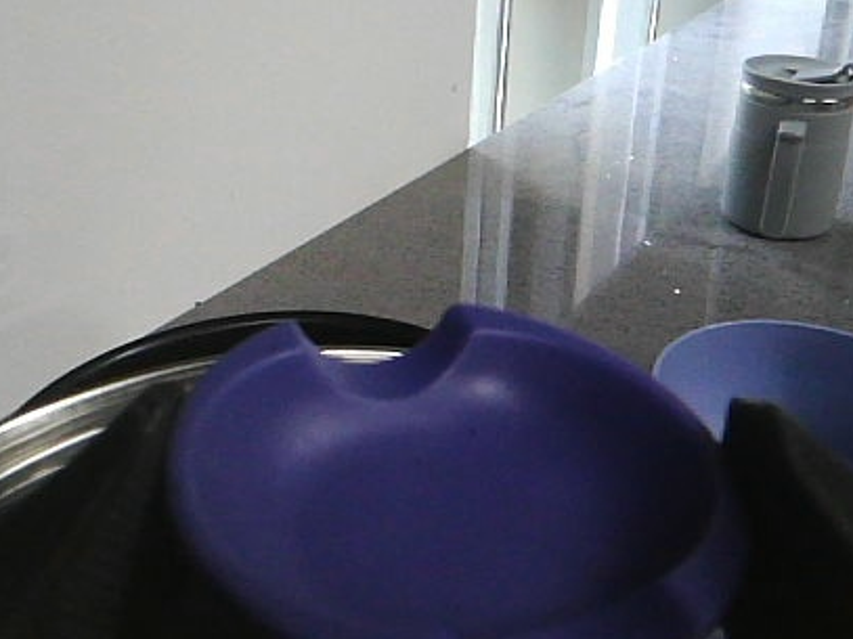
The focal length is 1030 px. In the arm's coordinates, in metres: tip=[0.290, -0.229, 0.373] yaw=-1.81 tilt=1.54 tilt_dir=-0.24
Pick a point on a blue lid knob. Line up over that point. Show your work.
Blue lid knob: pixel (424, 476)
Going straight down, the gripper lands at: (461, 465)
Offset right in the picture ≈ -0.004 m
Offset up in the picture ≈ -0.010 m
Picture right, in the arm's axes = (cos(yaw), sin(yaw)) = (cos(-1.81), sin(-1.81)) = (-0.237, -0.972)
Picture up, in the arm's axes = (-sin(yaw), cos(yaw)) = (0.972, -0.237)
Move = offset right * picture right + offset up * picture up = -0.004 * (-0.237, -0.972) + (-0.010) * (0.972, -0.237) = (-0.009, 0.006) m
Goal = tip + move = (0.290, -0.229) + (-0.009, 0.006) = (0.281, -0.223) m
Distance to move = sqrt((-0.009)^2 + 0.006^2) = 0.011 m
Lined up before the move (within 0.02 m)? 0.011 < 0.02, so yes
